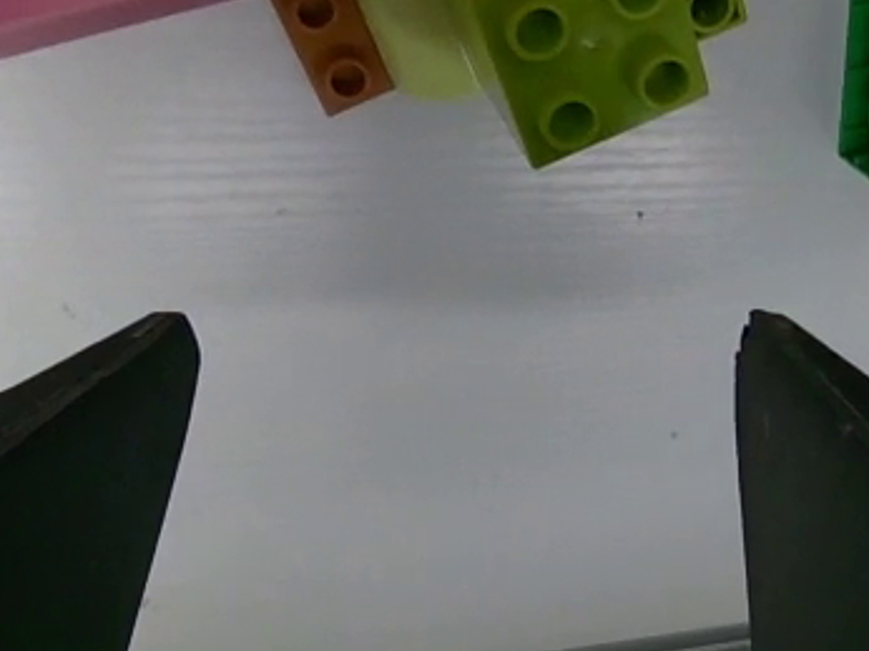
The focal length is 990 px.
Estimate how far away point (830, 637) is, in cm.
10.0
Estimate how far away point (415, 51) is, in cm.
19.5
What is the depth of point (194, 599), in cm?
27.8
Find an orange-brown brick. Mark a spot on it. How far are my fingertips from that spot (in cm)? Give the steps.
Where the fingertips would meet: pixel (427, 340), depth ≈ 14.9 cm
Orange-brown brick: pixel (320, 13), depth ≈ 20.0 cm
Ahead = object depth - fingertip depth = 20.0 - 14.9 = 5.1 cm
Right of the fingertips ≈ -2.4 cm
Down from the fingertips ≈ -6.0 cm
Straight-line distance = √(ahead² + right² + down²) = √(5.1² + (-2.4)² + (-6.0)²) = 8.2 cm
